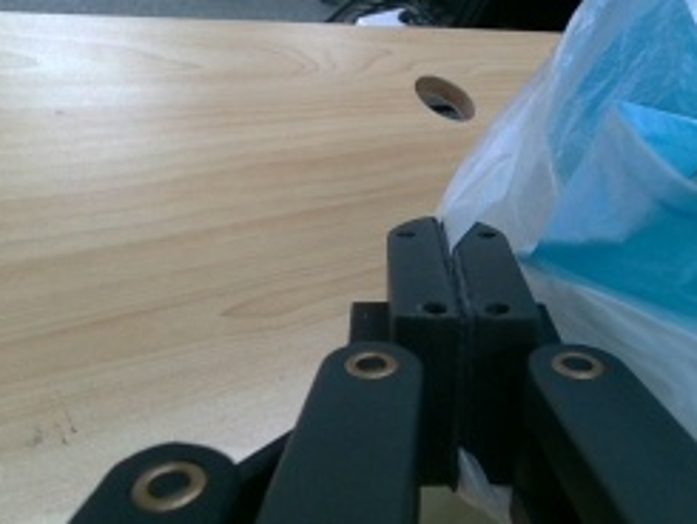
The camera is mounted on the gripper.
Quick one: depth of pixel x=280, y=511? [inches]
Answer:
Maybe 2.1 in.
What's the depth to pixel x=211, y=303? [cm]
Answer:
Estimated at 27.3 cm.
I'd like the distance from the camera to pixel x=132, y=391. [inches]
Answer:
Pixel x=132, y=391 sits about 9.3 in away.
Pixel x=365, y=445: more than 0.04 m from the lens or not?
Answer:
Yes.
